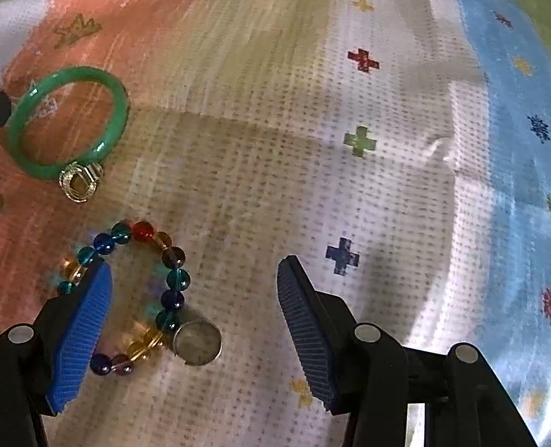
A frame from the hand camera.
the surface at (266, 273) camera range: 5.9 inches
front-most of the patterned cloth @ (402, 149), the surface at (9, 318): the surface at (9, 318)
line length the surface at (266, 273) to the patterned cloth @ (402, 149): 3.7 inches
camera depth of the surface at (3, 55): 7.0 inches
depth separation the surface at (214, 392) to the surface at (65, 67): 1.8 inches
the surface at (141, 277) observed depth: 5.7 inches
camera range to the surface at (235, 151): 6.5 inches
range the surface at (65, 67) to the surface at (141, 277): 5.7 inches
